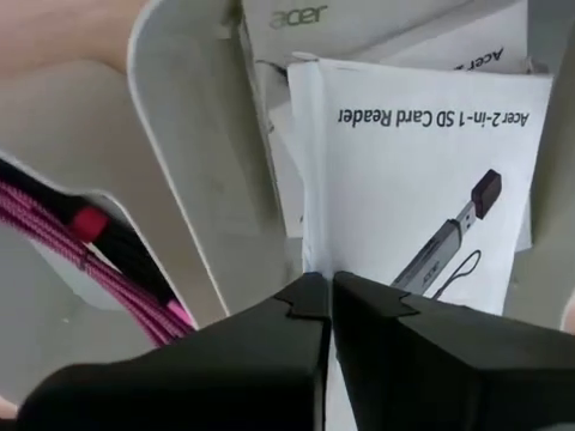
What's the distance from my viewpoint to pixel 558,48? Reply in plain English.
The z-distance from the camera to pixel 558,48 is 0.148 m.
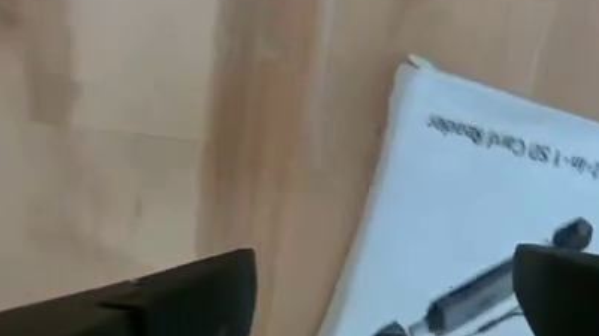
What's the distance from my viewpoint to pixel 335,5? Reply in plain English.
The z-distance from the camera to pixel 335,5 is 0.136 m.
